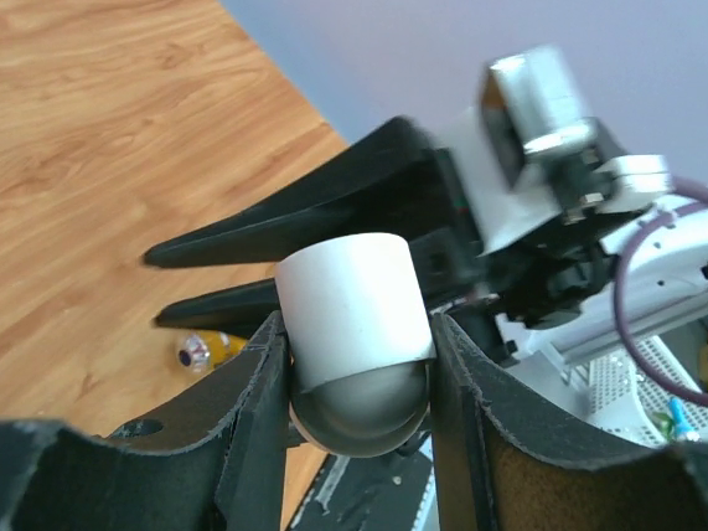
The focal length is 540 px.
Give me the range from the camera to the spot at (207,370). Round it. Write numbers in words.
Forty-six centimetres.

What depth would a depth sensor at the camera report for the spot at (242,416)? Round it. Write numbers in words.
Eight centimetres.

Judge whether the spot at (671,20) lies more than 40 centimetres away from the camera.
Yes.

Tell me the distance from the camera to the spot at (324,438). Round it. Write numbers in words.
Twelve centimetres.

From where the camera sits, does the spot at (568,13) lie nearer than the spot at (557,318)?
No.

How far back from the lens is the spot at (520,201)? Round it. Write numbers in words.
Twenty centimetres.

